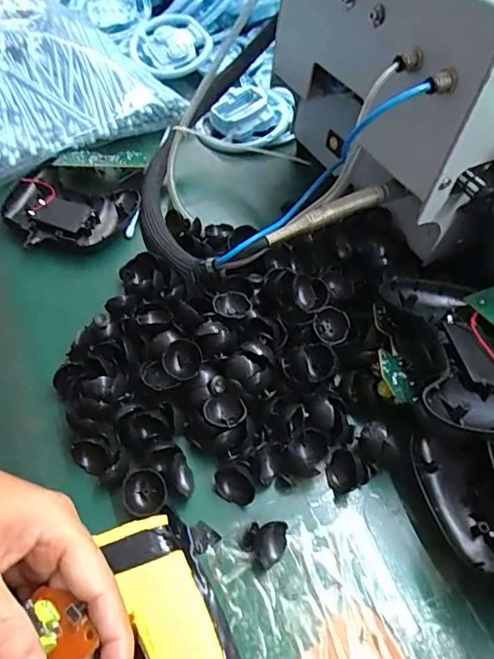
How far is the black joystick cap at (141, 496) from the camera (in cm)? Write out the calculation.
Edge pixels: (144, 468), (144, 517)
Real size ≈ 3.1 cm
Size in pixels = 517 - 468 = 49 px
Focal length ≈ 490 px
Distance = focal length · real size / size in pixels = 490 · 3.1 / 49 = 31.0 cm
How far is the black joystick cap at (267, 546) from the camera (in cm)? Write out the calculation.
Edge pixels: (264, 523), (264, 572)
Real size ≈ 2.9 cm
Size in pixels = 572 - 523 = 49 px
Distance = focal length · real size / size in pixels = 490 · 2.9 / 49 = 29.0 cm
